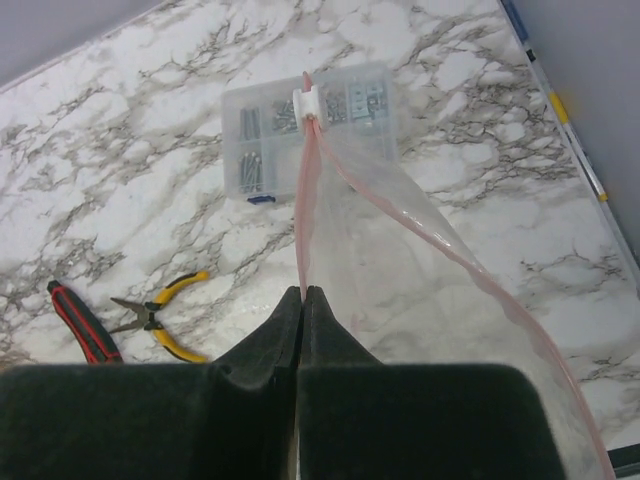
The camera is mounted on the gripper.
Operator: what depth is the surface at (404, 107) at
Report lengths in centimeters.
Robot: Approx. 46.3 cm.
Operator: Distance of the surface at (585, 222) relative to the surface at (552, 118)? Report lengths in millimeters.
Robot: Approx. 119 mm.
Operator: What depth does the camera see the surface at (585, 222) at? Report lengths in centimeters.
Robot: Approx. 40.8 cm.
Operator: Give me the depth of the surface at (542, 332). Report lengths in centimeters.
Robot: Approx. 40.6 cm.
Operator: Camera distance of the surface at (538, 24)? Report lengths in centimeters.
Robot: Approx. 43.1 cm.
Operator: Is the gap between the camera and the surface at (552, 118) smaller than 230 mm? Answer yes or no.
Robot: No.
